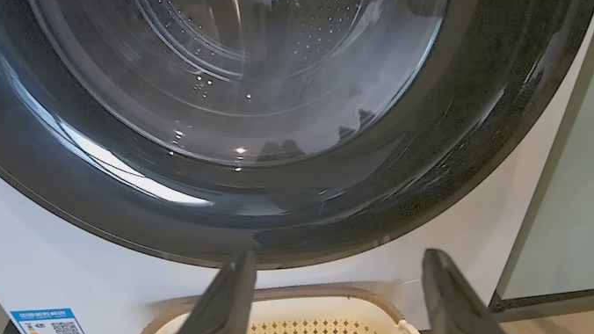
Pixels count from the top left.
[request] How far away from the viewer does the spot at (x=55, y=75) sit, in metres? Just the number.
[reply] 0.349
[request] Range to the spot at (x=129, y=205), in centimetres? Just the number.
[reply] 38.0
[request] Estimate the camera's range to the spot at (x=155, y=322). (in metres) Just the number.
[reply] 0.482
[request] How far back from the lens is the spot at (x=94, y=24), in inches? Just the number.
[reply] 13.8
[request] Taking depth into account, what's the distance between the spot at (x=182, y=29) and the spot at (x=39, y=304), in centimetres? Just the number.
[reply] 36.0
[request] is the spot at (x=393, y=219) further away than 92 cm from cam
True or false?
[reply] False
